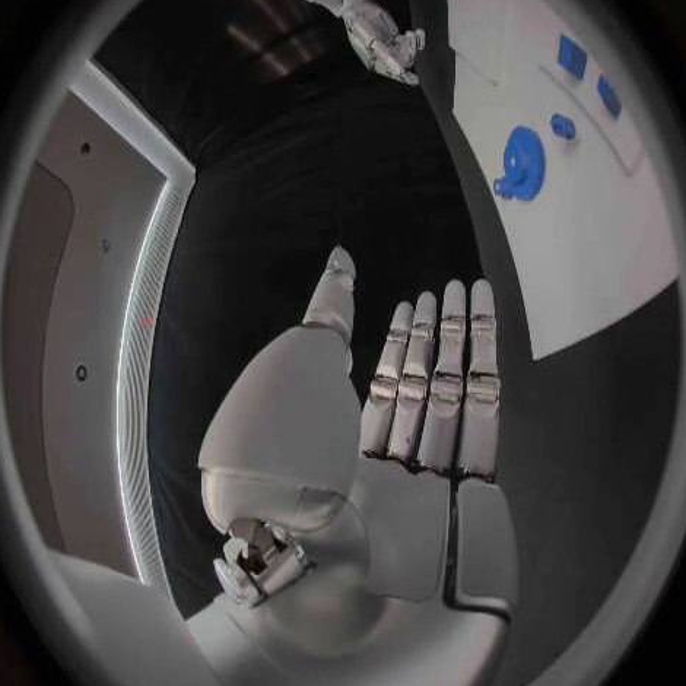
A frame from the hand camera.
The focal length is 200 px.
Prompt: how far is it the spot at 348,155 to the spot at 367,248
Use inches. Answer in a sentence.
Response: The spot at 348,155 and the spot at 367,248 are 16.4 in apart.

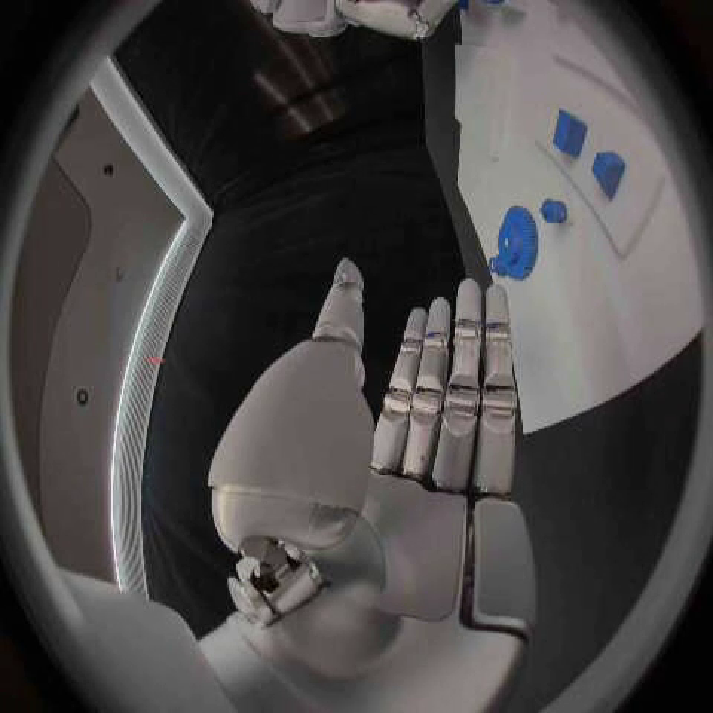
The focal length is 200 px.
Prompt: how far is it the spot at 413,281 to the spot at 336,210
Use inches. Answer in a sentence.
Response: The spot at 413,281 and the spot at 336,210 are 20.6 in apart.

